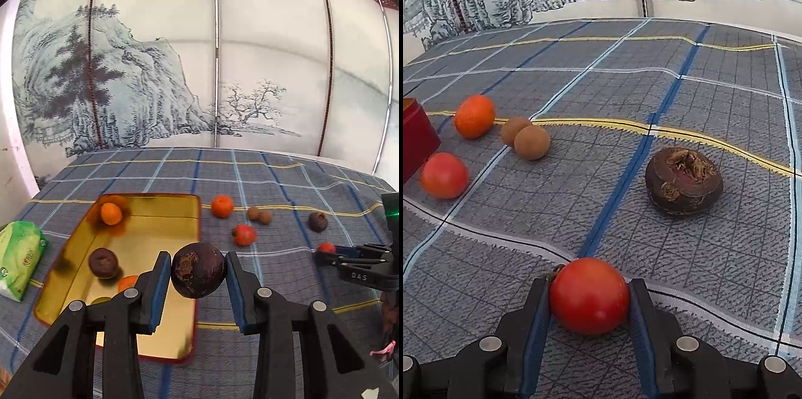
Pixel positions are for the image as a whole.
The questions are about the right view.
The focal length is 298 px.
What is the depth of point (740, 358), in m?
0.099
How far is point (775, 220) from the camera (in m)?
0.138
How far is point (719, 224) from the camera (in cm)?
14.4
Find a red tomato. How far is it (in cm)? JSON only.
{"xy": [589, 294], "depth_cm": 10.4}
